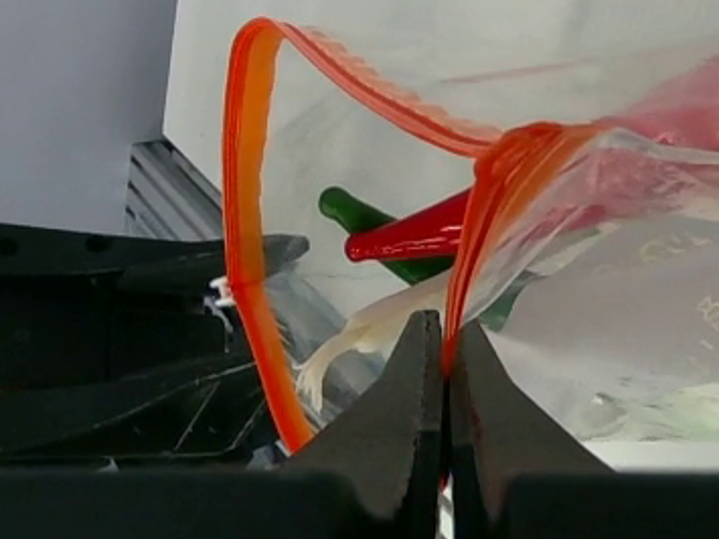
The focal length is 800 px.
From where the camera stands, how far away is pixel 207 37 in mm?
646

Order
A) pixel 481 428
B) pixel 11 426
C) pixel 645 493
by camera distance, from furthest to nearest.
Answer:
1. pixel 11 426
2. pixel 481 428
3. pixel 645 493

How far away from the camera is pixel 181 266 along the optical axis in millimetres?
314

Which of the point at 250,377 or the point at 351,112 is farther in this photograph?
the point at 351,112

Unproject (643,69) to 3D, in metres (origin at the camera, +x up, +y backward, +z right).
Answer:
(0.092, -0.347, 0.130)

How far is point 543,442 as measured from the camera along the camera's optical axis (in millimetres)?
83

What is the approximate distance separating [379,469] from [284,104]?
1.478ft

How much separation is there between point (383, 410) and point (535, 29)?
340 mm

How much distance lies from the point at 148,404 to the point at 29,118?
49.9cm

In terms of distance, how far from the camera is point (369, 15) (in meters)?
0.49

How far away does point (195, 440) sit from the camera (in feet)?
1.04

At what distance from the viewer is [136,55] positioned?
2.410ft

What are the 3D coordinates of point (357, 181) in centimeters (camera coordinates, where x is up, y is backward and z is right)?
(5.5, -49.7, 0.0)

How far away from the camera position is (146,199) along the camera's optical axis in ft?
2.59

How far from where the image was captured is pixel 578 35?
1.226 feet

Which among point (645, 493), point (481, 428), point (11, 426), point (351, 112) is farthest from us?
point (351, 112)

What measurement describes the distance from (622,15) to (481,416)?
1.026 feet

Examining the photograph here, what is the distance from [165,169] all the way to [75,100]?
0.316 ft

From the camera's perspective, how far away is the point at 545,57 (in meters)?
0.39

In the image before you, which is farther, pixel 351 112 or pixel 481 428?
pixel 351 112

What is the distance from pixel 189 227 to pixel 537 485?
71.8 centimetres

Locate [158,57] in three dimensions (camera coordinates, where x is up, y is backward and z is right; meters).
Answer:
(0.196, -0.749, -0.184)

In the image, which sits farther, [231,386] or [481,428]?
[231,386]
